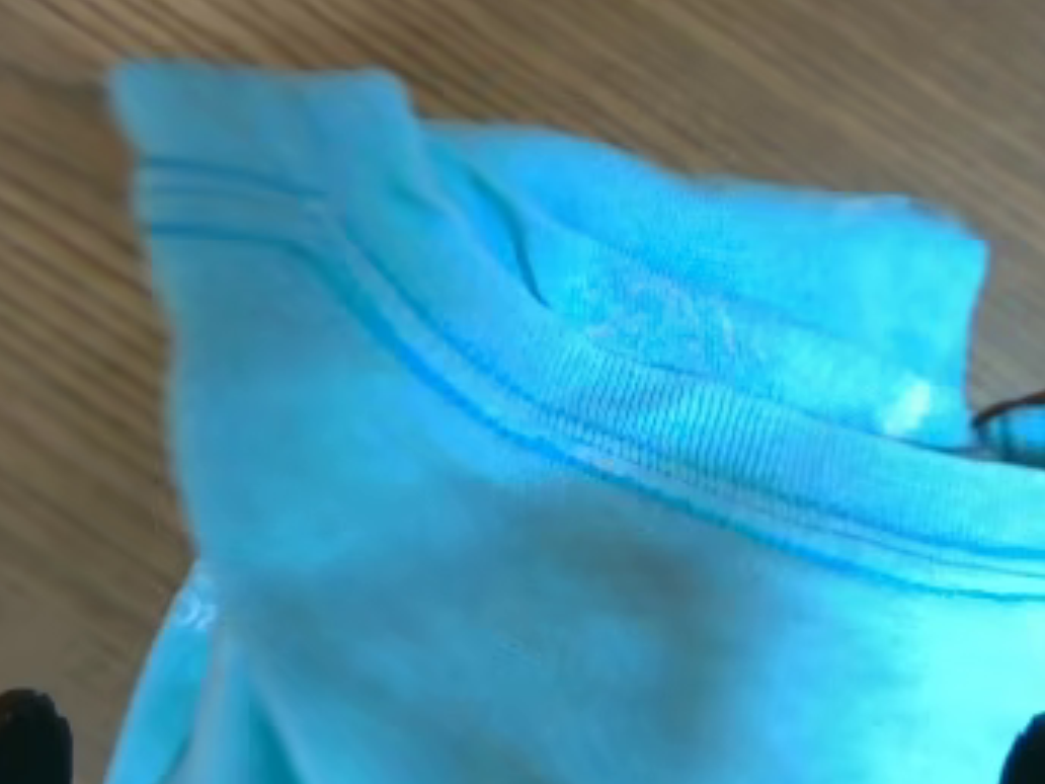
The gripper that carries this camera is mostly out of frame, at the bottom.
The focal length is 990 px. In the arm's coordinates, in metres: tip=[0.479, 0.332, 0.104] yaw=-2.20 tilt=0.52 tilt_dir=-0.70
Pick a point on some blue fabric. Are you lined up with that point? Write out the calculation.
Blue fabric: at (639, 612)
Going straight down, the gripper lands at: (520, 612)
Offset right in the picture: about 0.022 m
Offset up in the picture: about 0.001 m
Picture right, in the arm's axes = (cos(yaw), sin(yaw)) = (cos(-2.20), sin(-2.20)) = (-0.589, -0.808)
Picture up, in the arm's axes = (-sin(yaw), cos(yaw)) = (0.808, -0.589)
Move = offset right * picture right + offset up * picture up = 0.022 * (-0.589, -0.808) + 0.001 * (0.808, -0.589) = (-0.012, -0.018) m
Goal = tip + move = (0.479, 0.332) + (-0.012, -0.018) = (0.467, 0.314) m
Length of the move = sqrt((-0.012)^2 + (-0.018)^2) = 0.022 m
Lined up (within 0.02 m)? 0.022 >= 0.02, so no
